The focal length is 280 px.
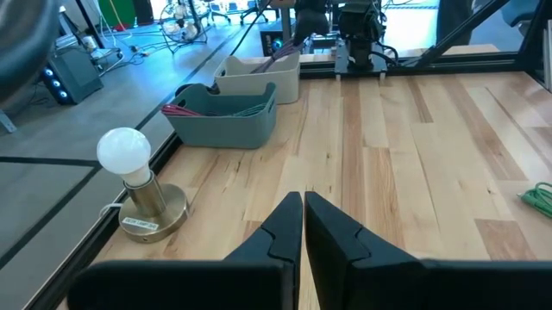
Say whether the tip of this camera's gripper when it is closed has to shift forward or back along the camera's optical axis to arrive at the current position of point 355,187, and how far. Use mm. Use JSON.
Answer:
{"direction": "forward", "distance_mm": 317}

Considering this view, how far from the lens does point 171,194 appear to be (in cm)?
43.9

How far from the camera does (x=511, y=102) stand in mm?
545

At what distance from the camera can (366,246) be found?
0.207ft

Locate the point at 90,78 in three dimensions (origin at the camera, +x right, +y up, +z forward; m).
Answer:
(-2.152, 0.913, 3.184)

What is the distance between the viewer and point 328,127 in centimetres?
56.0

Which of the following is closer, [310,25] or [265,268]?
[265,268]

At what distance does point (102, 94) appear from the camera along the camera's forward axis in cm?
313.7

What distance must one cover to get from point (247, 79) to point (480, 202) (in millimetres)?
472

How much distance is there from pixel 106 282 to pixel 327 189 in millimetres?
410

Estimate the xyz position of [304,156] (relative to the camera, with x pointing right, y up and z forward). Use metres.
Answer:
(0.047, 0.003, 0.501)

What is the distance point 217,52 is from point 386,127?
140.48 inches

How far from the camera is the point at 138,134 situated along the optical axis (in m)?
0.350

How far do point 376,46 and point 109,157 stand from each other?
25.68 inches

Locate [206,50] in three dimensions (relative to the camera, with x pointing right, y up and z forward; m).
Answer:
(-0.979, 1.479, 3.822)

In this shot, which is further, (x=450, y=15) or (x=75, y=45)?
(x=75, y=45)

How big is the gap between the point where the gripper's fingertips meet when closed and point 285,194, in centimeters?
32.7

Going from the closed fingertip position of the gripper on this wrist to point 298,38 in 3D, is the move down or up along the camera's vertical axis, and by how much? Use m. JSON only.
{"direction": "up", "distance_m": 0.267}

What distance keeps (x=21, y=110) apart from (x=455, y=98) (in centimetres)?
402.7

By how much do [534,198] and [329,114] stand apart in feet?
1.183

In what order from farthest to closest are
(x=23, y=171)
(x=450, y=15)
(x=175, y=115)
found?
1. (x=23, y=171)
2. (x=450, y=15)
3. (x=175, y=115)

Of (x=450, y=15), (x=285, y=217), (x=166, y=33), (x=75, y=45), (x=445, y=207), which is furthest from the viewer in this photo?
(x=166, y=33)

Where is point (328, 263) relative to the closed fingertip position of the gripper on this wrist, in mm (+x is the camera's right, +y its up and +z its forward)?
(3, -8, -38)

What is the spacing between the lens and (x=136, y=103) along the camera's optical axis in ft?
9.169

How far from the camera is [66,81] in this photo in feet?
9.523

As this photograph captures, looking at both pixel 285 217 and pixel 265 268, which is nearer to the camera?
pixel 265 268

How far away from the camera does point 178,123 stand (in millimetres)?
521
